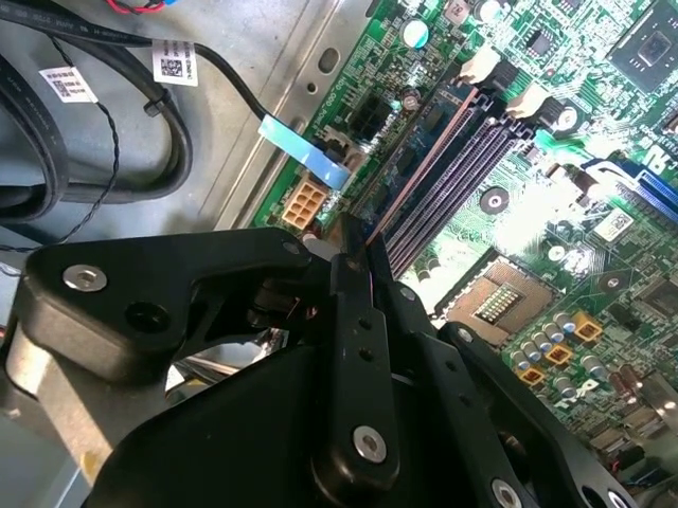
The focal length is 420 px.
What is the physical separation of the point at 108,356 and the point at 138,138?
134 millimetres

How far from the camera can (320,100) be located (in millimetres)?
159

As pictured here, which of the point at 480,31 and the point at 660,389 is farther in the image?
the point at 660,389

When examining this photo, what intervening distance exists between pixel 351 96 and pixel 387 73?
0.015 metres

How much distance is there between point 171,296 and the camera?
76mm

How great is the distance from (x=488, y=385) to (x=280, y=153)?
0.117m

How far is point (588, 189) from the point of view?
166mm

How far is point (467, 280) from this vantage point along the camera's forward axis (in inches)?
7.53

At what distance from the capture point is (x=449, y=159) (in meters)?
0.157

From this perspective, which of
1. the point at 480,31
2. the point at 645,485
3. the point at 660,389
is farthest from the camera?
the point at 660,389

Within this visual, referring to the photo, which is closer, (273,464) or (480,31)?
(273,464)

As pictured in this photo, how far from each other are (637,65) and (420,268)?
10.9 centimetres

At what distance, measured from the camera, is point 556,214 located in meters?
0.175

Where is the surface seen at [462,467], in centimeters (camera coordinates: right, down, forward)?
(2.0, 3.4, 6.6)

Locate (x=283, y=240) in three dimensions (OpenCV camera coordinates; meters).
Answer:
(-0.015, -0.003, 0.113)

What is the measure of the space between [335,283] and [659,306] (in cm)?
18.0

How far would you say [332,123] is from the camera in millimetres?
155

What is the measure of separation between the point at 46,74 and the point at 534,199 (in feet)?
0.641

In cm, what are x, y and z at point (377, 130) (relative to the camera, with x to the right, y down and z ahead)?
(1.4, -4.2, 14.4)

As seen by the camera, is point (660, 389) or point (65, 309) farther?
point (660, 389)

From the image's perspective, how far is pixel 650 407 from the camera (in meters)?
0.228

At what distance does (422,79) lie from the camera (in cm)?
14.7

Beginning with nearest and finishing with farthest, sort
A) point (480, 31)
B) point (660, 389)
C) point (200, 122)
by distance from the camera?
1. point (480, 31)
2. point (200, 122)
3. point (660, 389)
